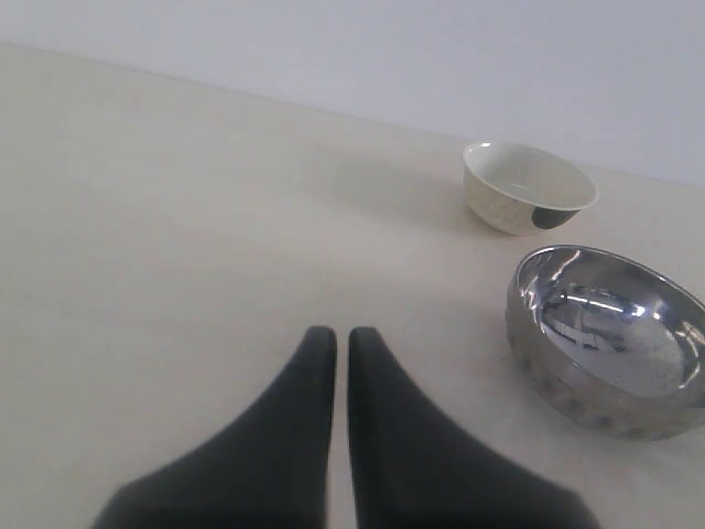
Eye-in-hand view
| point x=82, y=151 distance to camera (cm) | 49.5 |
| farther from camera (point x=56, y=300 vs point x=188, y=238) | point x=188, y=238 |
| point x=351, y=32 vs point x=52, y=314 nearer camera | point x=52, y=314 |
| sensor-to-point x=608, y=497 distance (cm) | 29.6 |
